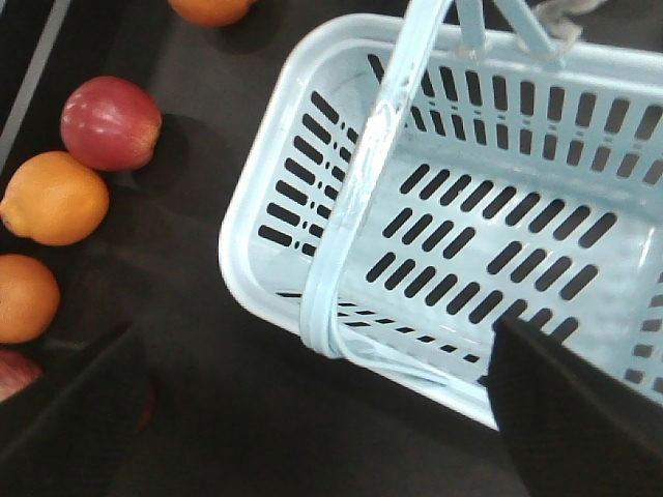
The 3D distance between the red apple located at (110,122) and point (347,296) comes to 0.27 meters.
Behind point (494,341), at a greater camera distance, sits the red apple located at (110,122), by 0.37 meters.
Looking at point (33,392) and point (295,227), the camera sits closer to point (33,392).
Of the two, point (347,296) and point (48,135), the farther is point (48,135).
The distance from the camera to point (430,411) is 0.39 meters.
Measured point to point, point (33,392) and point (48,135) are 0.55 meters apart.
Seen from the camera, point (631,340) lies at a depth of 0.35 meters.
